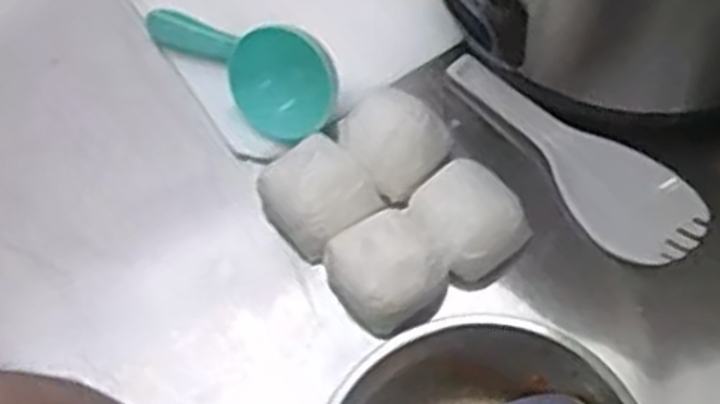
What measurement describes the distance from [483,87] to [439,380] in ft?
0.940

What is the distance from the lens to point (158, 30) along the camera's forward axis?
88.7 centimetres

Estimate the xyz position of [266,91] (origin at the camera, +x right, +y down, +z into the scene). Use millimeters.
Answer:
(-80, -95, 847)

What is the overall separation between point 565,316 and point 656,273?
0.082m

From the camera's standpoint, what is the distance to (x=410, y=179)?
2.619 ft

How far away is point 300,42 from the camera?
0.824m

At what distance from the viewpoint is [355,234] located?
2.512 ft

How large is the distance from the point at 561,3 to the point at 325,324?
0.319m

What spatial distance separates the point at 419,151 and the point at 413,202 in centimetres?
4.4

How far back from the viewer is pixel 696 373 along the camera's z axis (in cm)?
73.9

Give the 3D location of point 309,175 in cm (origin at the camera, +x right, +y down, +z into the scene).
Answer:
(-4.0, -2.2, 78.9)

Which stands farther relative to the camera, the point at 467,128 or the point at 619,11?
the point at 467,128

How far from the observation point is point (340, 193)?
787 mm

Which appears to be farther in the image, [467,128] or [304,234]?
[467,128]

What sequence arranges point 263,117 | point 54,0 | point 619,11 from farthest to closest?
point 54,0, point 263,117, point 619,11

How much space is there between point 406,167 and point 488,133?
0.112 metres

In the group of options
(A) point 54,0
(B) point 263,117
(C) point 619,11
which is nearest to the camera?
(C) point 619,11

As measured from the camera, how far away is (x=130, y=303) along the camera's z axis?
2.814 ft

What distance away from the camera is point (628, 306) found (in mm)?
767

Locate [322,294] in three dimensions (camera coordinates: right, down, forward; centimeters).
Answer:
(-2.9, 7.5, 79.1)

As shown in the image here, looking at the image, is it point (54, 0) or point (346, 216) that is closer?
point (346, 216)

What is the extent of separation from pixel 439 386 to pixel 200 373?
197 mm

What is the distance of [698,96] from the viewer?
0.776 m
